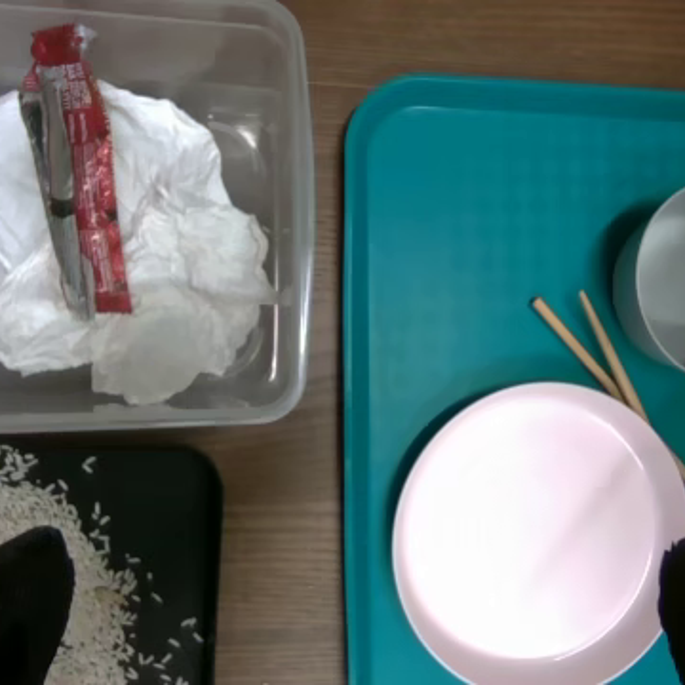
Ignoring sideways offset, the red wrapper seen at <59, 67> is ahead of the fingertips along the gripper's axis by 20.2 cm.
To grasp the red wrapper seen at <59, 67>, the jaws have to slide left.
